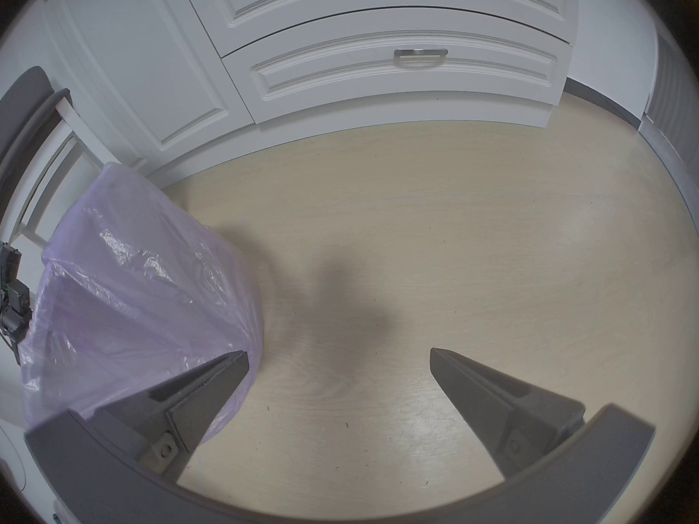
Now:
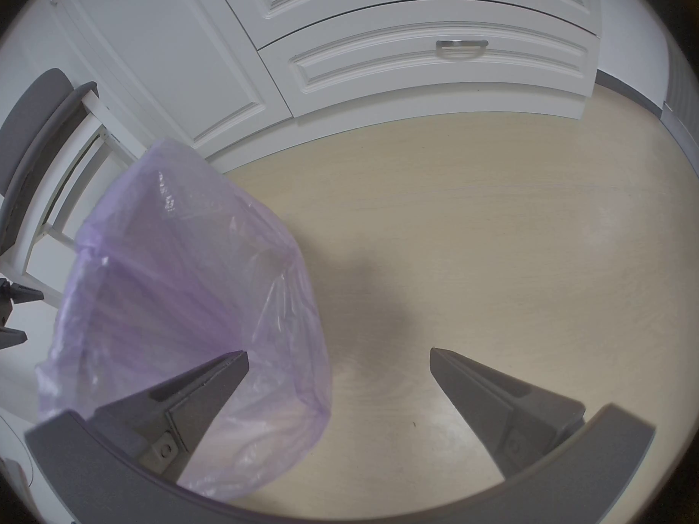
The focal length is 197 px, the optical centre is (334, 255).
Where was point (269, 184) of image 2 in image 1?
[229, 189]
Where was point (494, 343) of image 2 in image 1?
[425, 350]
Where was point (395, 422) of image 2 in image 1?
[328, 422]
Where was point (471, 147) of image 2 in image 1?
[423, 155]
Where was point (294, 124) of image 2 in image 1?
[256, 130]
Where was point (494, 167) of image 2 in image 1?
[443, 176]
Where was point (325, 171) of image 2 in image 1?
[281, 177]
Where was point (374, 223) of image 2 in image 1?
[318, 231]
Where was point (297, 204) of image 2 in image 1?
[251, 210]
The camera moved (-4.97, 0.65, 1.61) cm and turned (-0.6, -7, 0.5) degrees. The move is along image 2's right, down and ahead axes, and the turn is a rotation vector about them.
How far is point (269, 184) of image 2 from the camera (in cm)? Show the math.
Match in image 1: (229, 189)
Lens distortion: too large to triangulate
Depth ≈ 46.1 cm
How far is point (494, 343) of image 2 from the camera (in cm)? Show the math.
Match in image 1: (425, 350)
Lens distortion: too large to triangulate
Depth ≈ 17.1 cm
